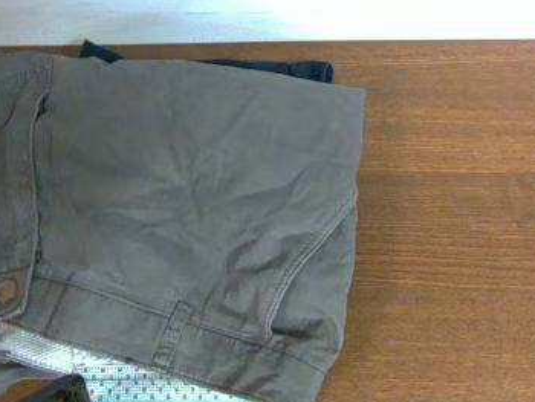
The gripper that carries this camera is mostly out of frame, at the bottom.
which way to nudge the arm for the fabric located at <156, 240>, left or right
left
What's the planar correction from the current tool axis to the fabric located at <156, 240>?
125 mm to the left / 90 mm down
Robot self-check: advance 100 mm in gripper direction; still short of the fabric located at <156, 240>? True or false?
true
